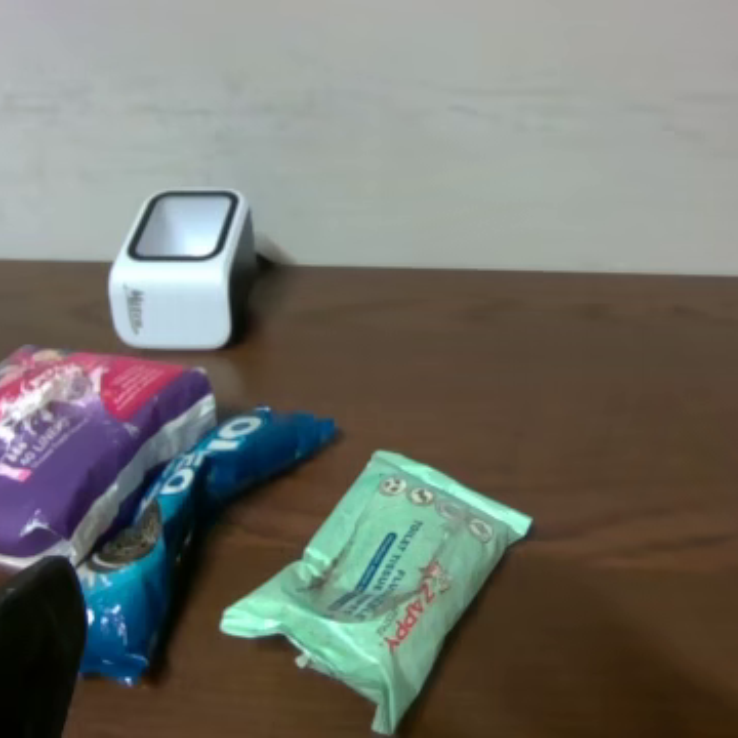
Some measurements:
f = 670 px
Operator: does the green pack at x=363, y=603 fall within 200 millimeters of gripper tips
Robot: yep
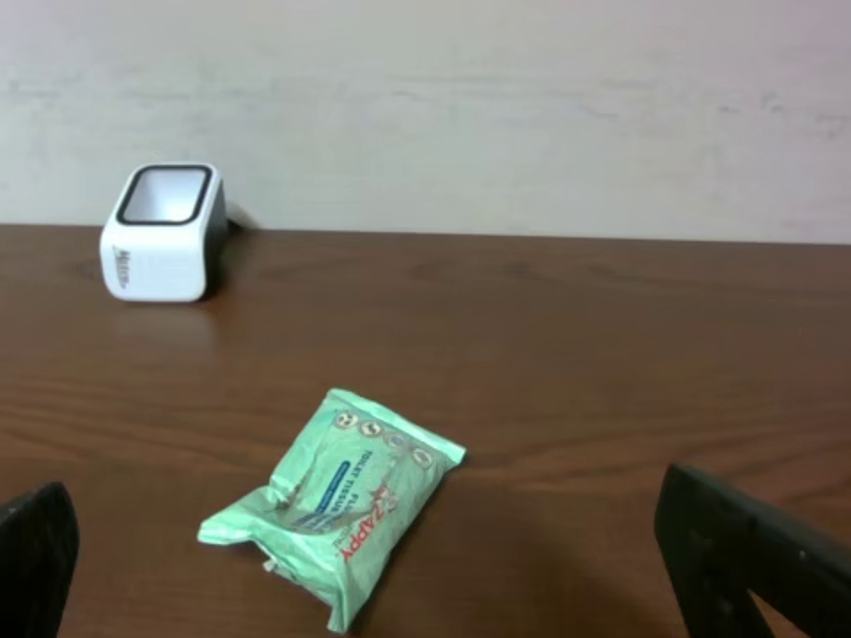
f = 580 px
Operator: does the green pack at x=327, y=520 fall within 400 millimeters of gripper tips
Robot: yep
